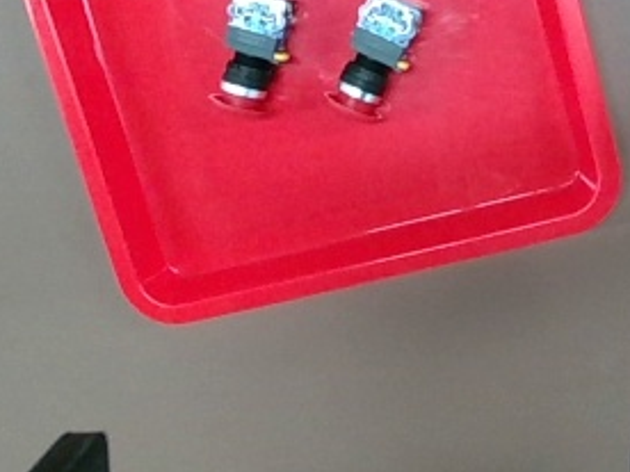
What's the camera's distance to point column 532, row 126, in mm?

549 mm.

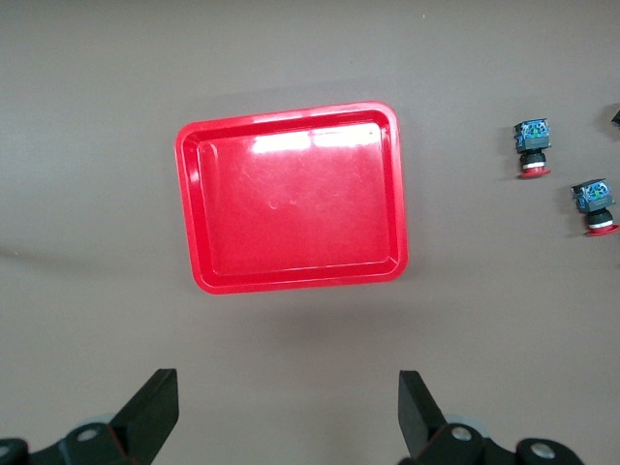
What's the camera's distance to point column 70, row 372, in mm?

663 mm.

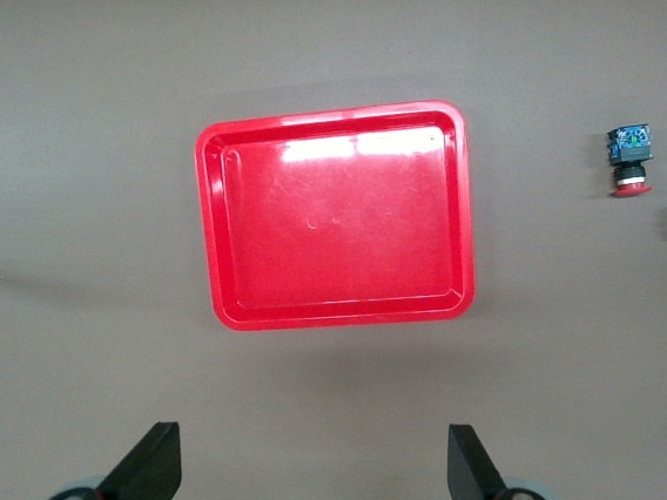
What's the camera's distance to point column 516, row 17, in mm?

539 mm.

